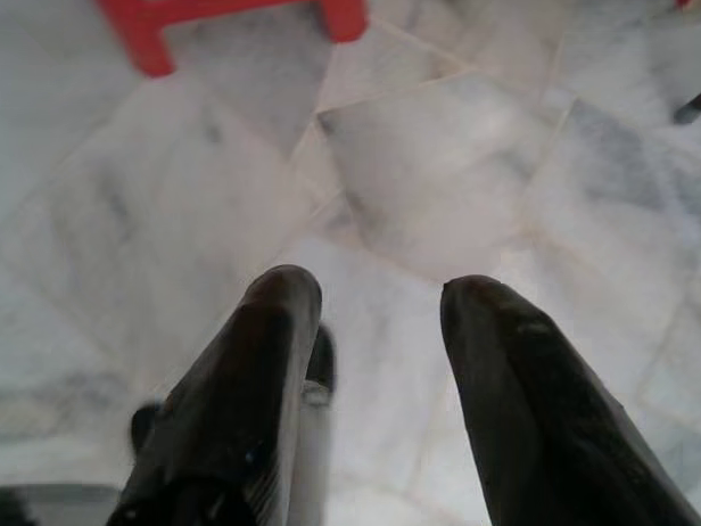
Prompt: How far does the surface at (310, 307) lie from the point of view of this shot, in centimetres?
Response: 9.1

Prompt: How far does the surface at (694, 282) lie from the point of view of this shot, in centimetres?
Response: 65.1

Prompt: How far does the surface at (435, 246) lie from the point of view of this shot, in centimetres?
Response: 64.9

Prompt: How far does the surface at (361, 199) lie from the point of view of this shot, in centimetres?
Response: 65.3

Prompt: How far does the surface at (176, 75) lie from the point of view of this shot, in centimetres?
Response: 67.3

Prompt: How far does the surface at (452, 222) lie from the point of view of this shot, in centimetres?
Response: 65.2

